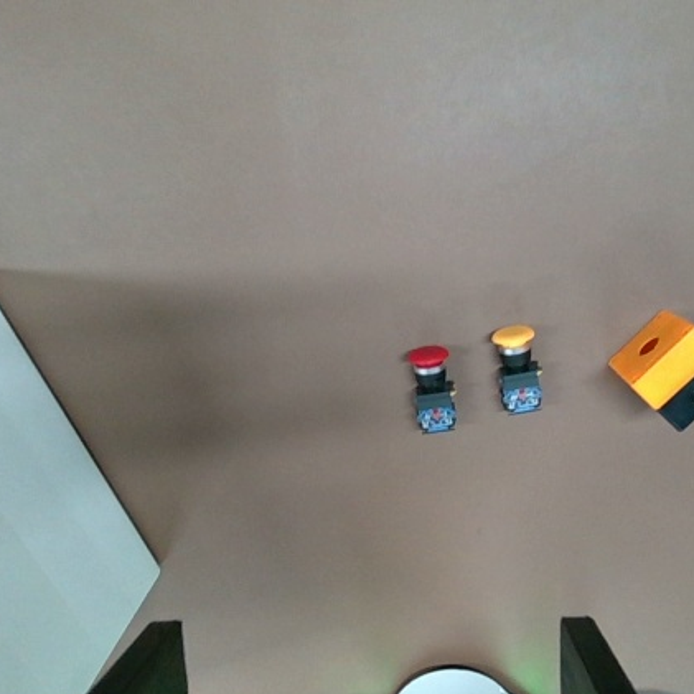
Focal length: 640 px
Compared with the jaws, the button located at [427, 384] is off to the right.
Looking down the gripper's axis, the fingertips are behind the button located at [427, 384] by 0.44 m.
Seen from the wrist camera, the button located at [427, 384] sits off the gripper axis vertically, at 0.02 m up.
